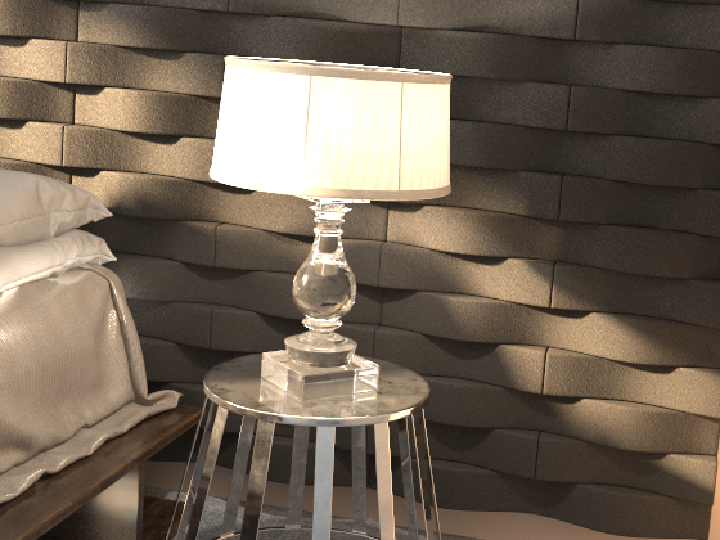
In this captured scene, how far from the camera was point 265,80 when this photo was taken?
2.00m

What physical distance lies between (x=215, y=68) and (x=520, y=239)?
81cm

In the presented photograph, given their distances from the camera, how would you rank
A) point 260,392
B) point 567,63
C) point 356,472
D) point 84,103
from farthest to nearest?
point 84,103 → point 356,472 → point 567,63 → point 260,392

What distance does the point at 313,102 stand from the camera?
1.97 meters

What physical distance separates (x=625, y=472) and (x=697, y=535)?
0.21 meters

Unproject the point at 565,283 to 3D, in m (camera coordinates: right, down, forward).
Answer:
(0.46, 0.03, 2.49)

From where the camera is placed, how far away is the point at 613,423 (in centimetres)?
252

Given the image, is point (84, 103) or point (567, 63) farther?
point (84, 103)

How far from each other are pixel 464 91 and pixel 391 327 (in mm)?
578

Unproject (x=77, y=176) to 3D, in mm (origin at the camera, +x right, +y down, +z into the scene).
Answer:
(-683, -230, 2823)

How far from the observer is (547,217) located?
2481 mm

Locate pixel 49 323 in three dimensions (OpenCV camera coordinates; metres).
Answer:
(-0.63, 0.11, 2.41)

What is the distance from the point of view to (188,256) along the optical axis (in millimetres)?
2743

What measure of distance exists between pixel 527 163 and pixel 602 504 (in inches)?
31.0

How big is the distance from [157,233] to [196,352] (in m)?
0.30

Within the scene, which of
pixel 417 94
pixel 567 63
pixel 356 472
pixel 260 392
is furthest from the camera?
pixel 356 472

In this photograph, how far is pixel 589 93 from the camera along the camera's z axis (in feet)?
7.90

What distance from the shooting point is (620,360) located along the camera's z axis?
2487mm

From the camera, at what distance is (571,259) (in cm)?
252

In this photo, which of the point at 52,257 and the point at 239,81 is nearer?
the point at 239,81

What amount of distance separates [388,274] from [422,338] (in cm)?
17

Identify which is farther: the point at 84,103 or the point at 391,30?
the point at 84,103

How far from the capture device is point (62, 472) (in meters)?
2.34
